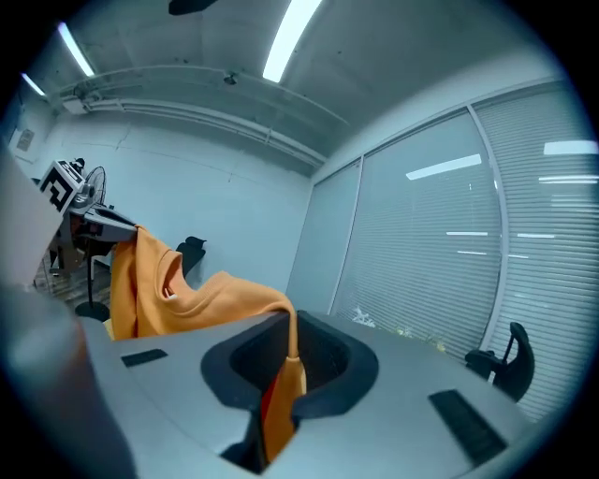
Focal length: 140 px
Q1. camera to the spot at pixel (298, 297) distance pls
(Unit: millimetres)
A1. 1836 millimetres

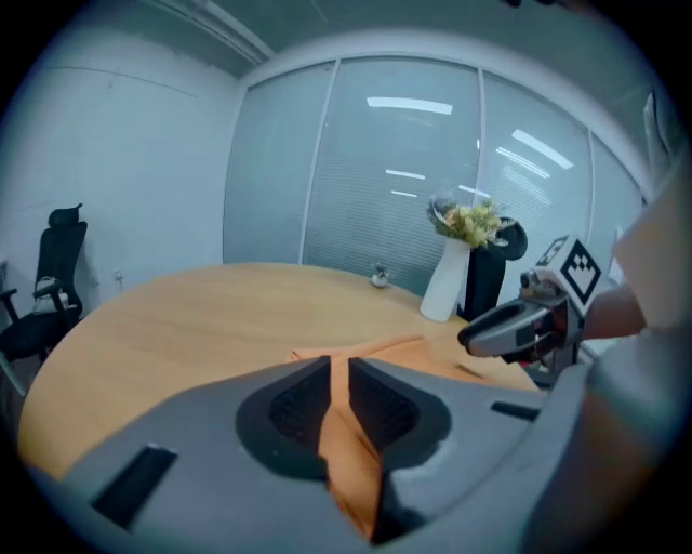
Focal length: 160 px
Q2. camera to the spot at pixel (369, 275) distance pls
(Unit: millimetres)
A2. 1130 millimetres

